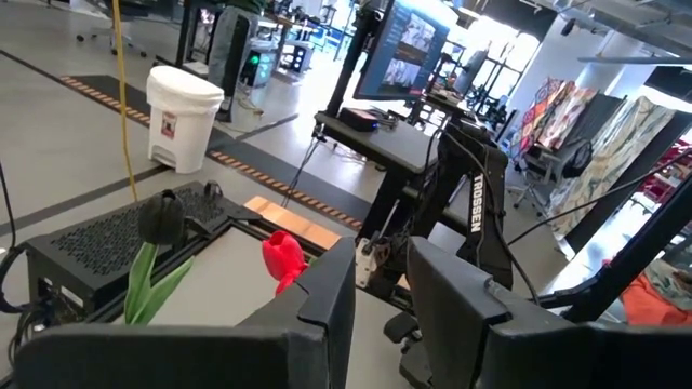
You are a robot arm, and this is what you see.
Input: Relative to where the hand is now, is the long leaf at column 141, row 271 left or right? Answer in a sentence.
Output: The long leaf at column 141, row 271 is positioned to the gripper's left.
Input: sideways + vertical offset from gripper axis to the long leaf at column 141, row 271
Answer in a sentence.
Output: The in-plane displacement from the gripper axis to the long leaf at column 141, row 271 amounts to 0.186 m to the left and 0.103 m down.
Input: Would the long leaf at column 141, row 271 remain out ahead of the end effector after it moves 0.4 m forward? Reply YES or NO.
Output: NO
